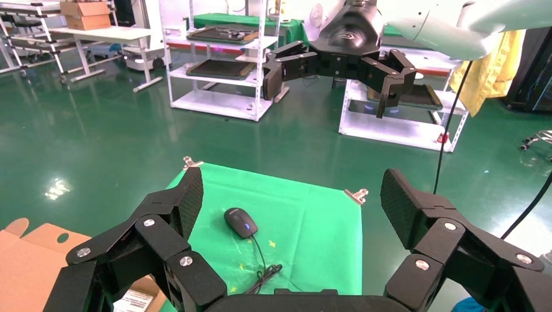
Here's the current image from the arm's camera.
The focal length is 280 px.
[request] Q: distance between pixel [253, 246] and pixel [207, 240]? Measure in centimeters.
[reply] 11.8 cm.
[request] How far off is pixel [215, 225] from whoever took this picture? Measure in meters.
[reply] 0.773 m.
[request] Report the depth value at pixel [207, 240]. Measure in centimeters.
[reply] 72.7 cm.
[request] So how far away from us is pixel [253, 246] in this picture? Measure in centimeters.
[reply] 72.1 cm.
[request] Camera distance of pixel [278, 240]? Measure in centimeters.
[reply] 74.3 cm.
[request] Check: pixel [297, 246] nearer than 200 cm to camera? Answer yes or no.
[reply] Yes.
